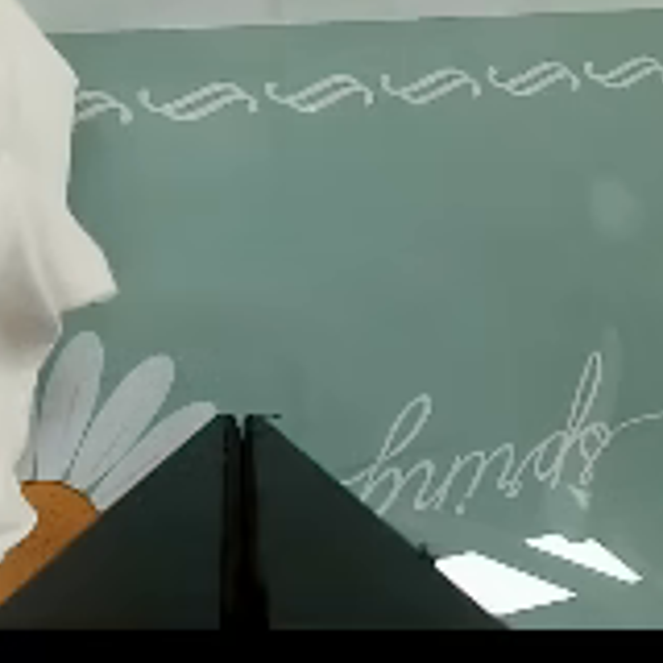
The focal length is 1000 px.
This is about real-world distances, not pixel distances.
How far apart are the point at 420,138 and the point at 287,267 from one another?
0.054 metres

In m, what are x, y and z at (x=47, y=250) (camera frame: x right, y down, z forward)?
(-0.070, -0.020, 0.241)

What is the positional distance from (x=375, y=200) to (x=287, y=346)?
4.8cm

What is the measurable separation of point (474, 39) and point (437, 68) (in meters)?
0.014

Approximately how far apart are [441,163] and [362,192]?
0.086 feet

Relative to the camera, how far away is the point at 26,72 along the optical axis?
233mm

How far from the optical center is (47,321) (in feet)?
0.804

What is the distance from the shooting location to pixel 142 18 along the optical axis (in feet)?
0.799

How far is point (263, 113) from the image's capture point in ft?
0.861

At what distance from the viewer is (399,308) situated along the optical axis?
0.294m

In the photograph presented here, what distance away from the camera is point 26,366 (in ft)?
0.809

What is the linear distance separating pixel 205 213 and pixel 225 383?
0.048 meters

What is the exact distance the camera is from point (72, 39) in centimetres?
23.7

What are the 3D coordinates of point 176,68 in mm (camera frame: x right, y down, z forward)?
(-39, -67, 250)

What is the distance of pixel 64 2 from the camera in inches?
9.23

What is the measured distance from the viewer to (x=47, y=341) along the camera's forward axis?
0.246 m

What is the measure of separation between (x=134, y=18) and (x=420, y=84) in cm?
8.4

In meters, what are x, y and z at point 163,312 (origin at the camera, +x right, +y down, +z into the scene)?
(-0.045, -0.005, 0.262)
